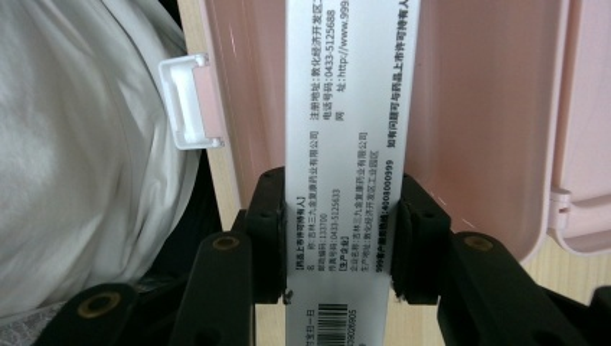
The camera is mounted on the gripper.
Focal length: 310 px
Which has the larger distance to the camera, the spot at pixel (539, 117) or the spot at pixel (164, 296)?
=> spot at pixel (539, 117)
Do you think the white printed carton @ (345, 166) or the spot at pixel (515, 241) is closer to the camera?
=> white printed carton @ (345, 166)
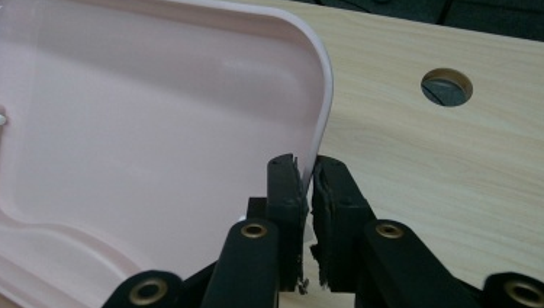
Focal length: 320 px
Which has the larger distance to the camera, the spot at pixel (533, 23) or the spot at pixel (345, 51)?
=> spot at pixel (533, 23)
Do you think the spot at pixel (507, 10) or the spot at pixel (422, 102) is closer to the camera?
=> spot at pixel (422, 102)
